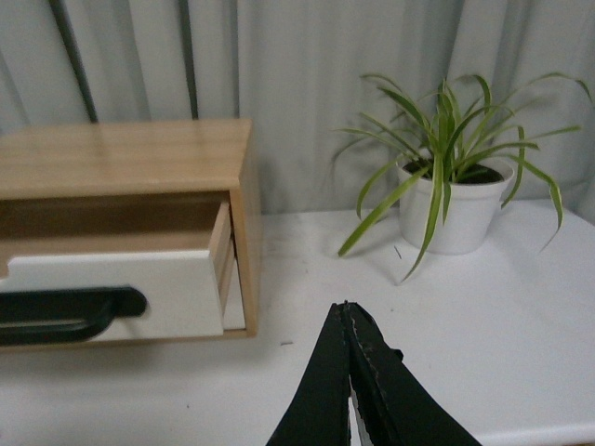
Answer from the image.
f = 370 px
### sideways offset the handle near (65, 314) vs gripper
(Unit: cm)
Left by 17.2 centimetres

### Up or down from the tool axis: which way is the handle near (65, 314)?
Down

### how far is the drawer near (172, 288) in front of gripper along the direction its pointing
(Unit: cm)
13.6 centimetres

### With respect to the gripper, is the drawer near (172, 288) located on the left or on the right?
Left

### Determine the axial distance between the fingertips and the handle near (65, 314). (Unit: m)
0.117 metres

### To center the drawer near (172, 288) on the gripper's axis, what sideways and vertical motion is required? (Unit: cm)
Left by 10.1 centimetres; down by 10.5 centimetres

